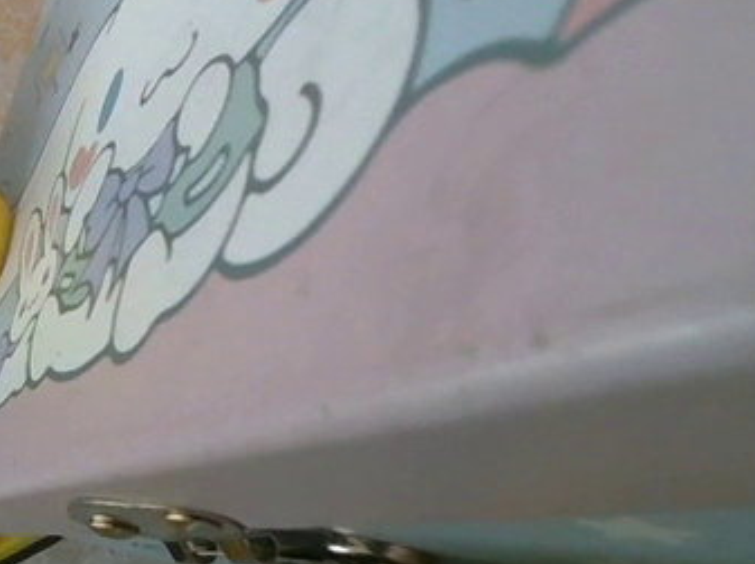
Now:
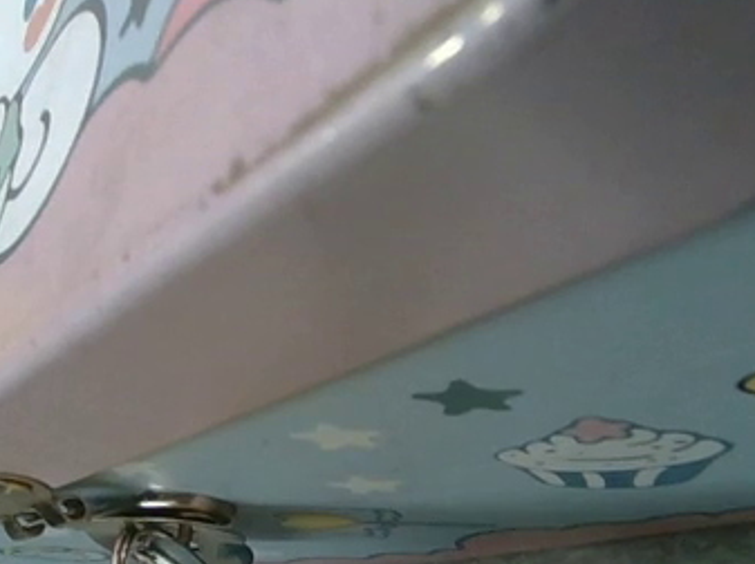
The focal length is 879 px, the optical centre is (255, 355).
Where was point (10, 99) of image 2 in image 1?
[236, 59]
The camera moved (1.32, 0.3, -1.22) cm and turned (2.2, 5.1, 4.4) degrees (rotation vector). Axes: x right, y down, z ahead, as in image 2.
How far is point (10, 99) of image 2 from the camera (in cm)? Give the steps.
Match in image 1: (236, 59)
Lens distortion: small
Without the rotation = (236, 59) rotated by (-2.2, -5.1, -4.4) degrees = (137, 99)
Disparity in x = 137 − 10 = 127 px
Pixels from centre = 137 − 255 = -118 px
Depth = (focal length × move right − pixels from centre × move ahead) / disparity = (879 × 1.32 − (-118) × (-1.22)) / 127 = (1160.28 − 143.96) / 127 = 1016.32 / 127 = 8.0 cm
